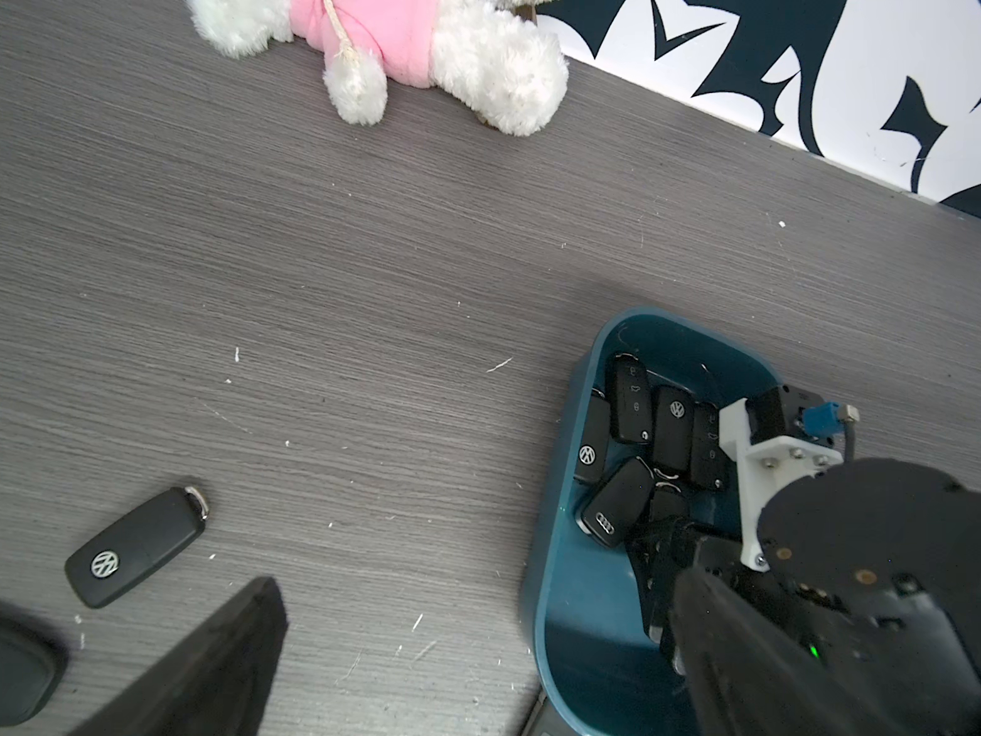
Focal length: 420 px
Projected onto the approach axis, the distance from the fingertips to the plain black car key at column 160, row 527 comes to 11 centimetres.
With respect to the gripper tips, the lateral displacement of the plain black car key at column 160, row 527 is 18 centimetres to the left.
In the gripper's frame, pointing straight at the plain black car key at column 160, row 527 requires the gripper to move down.
